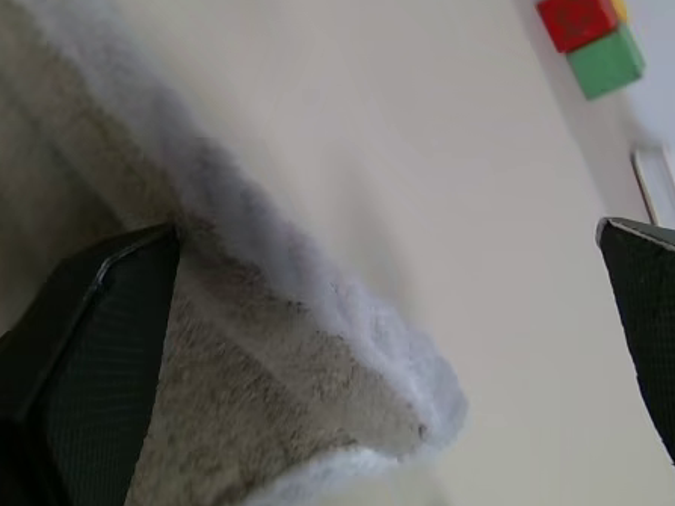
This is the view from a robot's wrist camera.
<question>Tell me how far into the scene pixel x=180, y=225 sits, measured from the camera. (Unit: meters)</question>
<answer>I'd estimate 0.096 meters.</answer>
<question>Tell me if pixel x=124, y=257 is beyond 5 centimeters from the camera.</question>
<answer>yep</answer>
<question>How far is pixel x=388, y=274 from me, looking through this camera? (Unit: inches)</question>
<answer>Depth: 7.4 inches.</answer>
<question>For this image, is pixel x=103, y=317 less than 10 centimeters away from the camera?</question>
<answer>yep</answer>
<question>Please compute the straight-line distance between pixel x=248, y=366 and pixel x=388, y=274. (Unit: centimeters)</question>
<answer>About 9.3 centimeters.</answer>
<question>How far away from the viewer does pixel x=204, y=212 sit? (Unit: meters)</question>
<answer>Depth: 0.097 meters.</answer>
